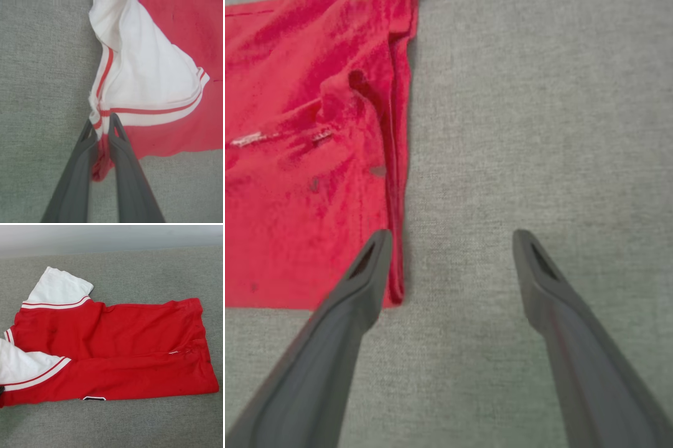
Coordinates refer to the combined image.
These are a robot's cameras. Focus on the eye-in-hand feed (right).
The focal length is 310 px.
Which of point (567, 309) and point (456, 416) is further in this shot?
point (456, 416)

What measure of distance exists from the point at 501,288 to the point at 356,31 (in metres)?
0.166

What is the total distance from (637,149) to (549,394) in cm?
11.2

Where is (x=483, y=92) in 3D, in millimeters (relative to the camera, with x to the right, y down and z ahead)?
(17, -68, 155)

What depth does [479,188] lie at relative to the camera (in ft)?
0.473

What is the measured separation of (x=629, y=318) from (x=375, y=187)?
125mm

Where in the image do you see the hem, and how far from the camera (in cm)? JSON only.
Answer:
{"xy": [396, 123], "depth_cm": 15.8}

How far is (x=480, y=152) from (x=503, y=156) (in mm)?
11

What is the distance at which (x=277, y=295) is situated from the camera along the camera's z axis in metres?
0.154

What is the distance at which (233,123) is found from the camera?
0.185 metres

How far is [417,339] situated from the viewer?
138mm

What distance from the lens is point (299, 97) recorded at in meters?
0.173

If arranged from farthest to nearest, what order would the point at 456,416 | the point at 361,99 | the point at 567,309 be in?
the point at 361,99, the point at 456,416, the point at 567,309

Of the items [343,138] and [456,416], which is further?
[343,138]

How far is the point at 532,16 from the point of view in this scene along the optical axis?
162 mm

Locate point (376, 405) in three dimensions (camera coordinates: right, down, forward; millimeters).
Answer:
(-33, 83, 138)

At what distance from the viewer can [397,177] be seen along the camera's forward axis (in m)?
0.152

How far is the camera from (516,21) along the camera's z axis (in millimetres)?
163
